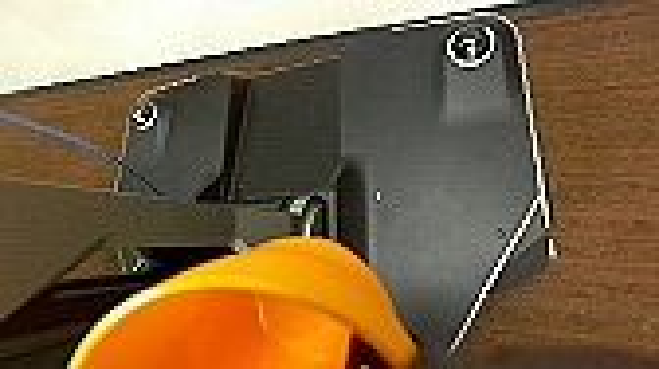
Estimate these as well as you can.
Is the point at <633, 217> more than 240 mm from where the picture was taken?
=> Yes
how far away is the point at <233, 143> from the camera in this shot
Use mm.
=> About 577 mm
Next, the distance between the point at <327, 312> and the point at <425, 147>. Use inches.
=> About 14.8 in
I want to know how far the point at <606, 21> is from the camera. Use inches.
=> About 23.9 in
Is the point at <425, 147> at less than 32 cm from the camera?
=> No
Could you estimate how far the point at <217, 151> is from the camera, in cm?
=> About 56.1 cm
